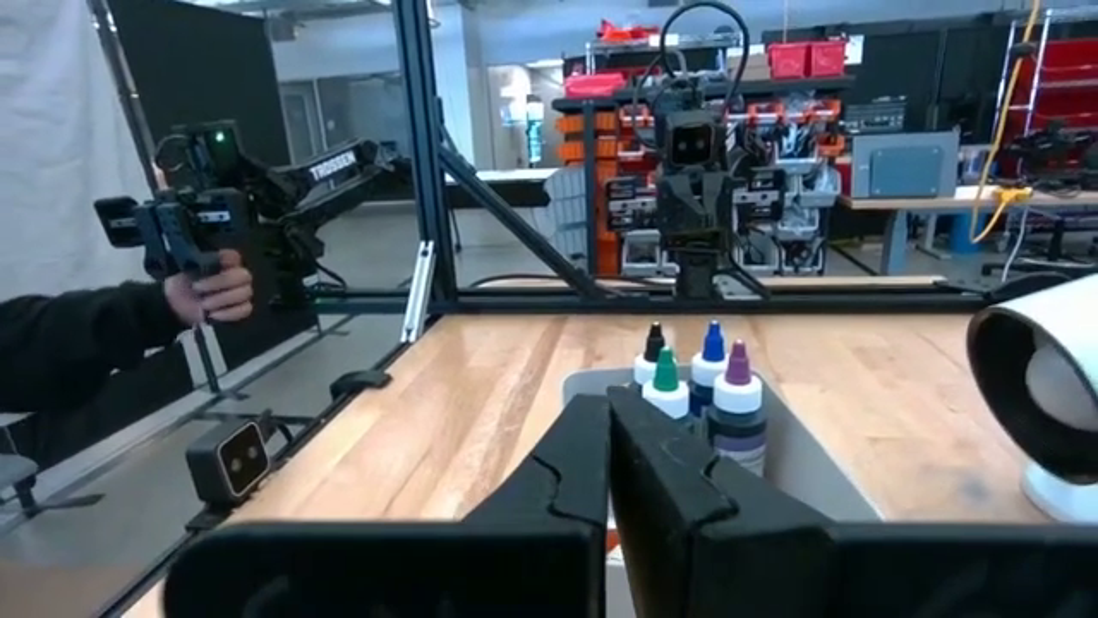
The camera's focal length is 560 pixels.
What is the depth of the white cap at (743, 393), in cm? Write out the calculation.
Real size ≈ 2.7 cm
Edge pixels: (714, 393), (762, 393)
Size in pixels = 762 - 714 = 48 px
Distance = focal length × real size / size in pixels = 560 × 2.7 / 48 = 31.5 cm
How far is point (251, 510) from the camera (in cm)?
39.9
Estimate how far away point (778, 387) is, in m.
0.54
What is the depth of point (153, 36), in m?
2.16
